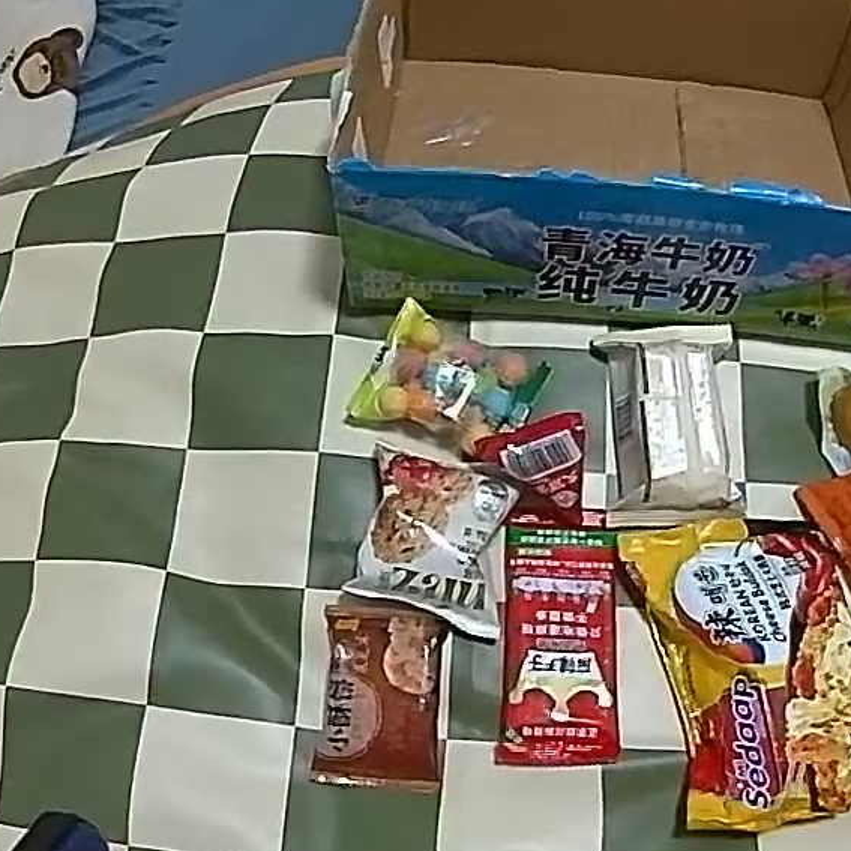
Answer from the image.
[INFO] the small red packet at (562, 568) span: 11.5 centimetres.
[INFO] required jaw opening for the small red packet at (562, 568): 5.3 centimetres.
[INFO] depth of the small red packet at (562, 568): 44.4 centimetres.
